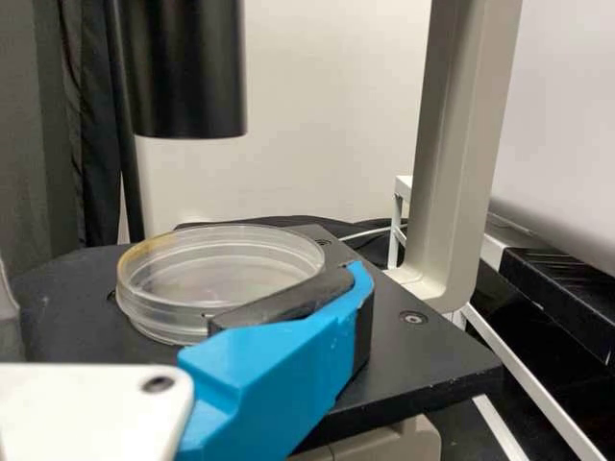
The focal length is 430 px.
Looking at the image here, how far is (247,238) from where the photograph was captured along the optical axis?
23.7 centimetres

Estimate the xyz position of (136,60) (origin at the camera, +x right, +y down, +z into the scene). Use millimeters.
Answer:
(-58, -58, 151)

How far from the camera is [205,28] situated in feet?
0.471

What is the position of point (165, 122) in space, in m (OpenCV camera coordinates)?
(-0.049, -0.037, 0.153)

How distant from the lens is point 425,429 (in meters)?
0.212

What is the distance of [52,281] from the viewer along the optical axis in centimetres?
22.9

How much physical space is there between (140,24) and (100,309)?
0.128m

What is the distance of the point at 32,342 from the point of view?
18.1 centimetres

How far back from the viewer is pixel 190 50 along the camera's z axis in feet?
0.476

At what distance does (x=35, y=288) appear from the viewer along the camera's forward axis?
22.3 centimetres

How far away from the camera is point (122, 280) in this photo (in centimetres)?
18.4

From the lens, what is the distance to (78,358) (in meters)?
0.171

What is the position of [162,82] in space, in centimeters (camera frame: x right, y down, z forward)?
(-4.8, -5.0, 14.9)
